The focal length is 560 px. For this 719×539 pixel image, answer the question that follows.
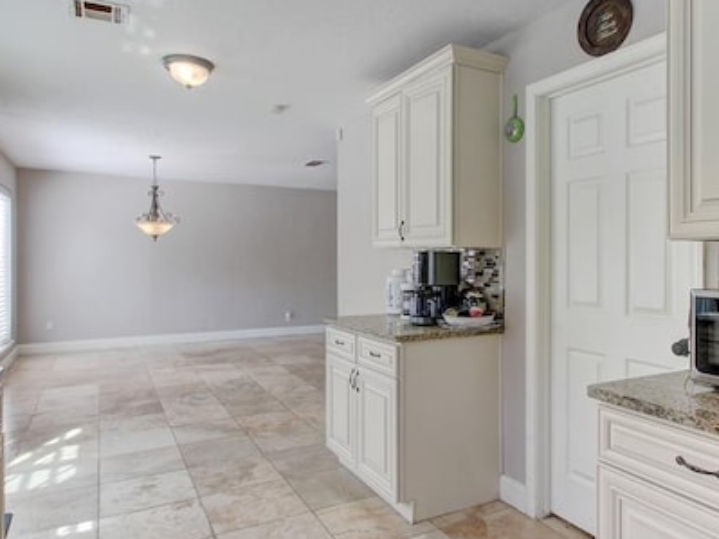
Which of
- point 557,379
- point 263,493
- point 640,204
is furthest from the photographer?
point 263,493

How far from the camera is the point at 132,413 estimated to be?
495 cm

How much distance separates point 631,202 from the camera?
7.59 feet

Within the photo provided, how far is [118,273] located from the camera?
331 inches

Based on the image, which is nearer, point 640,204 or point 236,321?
point 640,204

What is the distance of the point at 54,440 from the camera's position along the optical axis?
428 centimetres

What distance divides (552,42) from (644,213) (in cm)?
96

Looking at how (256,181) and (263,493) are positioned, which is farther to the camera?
(256,181)

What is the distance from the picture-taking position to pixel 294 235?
31.1 feet

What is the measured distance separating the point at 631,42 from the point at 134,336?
7.98 metres

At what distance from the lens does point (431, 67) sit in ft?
9.55

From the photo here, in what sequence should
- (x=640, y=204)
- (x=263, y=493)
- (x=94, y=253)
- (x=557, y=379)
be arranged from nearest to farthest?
(x=640, y=204), (x=557, y=379), (x=263, y=493), (x=94, y=253)

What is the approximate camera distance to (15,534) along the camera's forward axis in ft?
9.30

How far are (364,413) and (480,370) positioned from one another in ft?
2.23

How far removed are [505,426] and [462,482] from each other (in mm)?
364

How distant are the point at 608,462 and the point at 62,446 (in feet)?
12.6

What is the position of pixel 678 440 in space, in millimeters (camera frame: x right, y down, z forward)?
(798, 427, 1347)

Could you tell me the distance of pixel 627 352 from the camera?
2341 mm

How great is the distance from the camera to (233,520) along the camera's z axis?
2.89 m

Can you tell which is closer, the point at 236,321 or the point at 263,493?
the point at 263,493

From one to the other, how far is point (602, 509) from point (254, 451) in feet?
9.05

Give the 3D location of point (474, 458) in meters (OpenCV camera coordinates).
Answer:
(0.61, 0.99, 2.92)

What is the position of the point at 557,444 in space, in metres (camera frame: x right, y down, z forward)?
(0.98, 0.86, 2.71)
